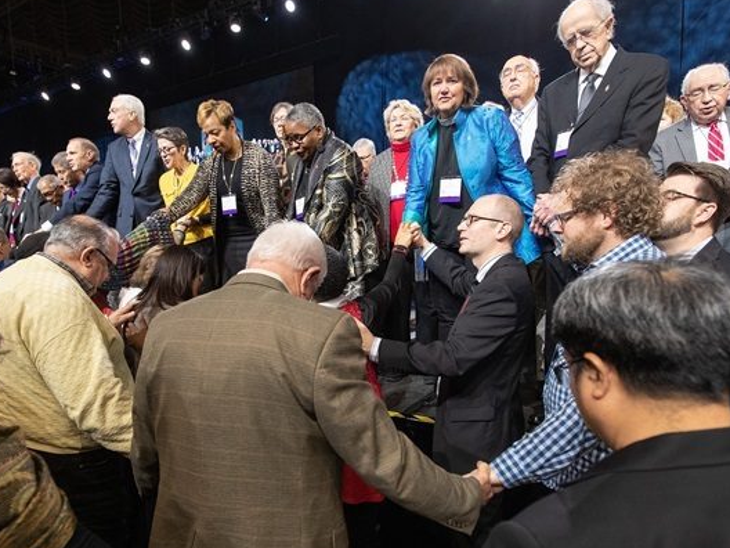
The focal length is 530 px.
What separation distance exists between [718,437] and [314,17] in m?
8.75

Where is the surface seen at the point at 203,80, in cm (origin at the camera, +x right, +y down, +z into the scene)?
(-309, -371, 1015)

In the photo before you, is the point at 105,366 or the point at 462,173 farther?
the point at 462,173

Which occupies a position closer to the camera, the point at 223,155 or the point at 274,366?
the point at 274,366

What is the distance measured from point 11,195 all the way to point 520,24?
665 centimetres

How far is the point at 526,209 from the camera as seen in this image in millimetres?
2922

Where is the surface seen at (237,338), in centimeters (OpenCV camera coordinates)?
(-33, 17, 136)

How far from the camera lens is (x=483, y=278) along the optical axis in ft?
7.10

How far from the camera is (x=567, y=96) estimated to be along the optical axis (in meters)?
2.81

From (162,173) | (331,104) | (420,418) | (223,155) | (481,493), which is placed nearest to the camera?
(481,493)

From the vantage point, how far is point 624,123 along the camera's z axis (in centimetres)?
260

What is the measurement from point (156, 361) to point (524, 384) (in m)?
2.65

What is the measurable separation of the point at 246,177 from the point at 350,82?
506 centimetres

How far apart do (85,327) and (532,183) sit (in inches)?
91.9

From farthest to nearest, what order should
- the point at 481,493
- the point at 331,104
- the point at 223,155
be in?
1. the point at 331,104
2. the point at 223,155
3. the point at 481,493

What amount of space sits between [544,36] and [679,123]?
3.34 m

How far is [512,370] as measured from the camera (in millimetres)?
2092

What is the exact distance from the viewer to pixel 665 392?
0.78m

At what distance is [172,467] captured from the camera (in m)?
1.46

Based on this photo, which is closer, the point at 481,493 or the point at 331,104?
the point at 481,493

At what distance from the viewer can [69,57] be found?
13.1 m

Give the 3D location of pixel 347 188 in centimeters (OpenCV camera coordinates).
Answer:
(-10, -50, 312)

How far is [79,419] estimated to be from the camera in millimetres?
1702
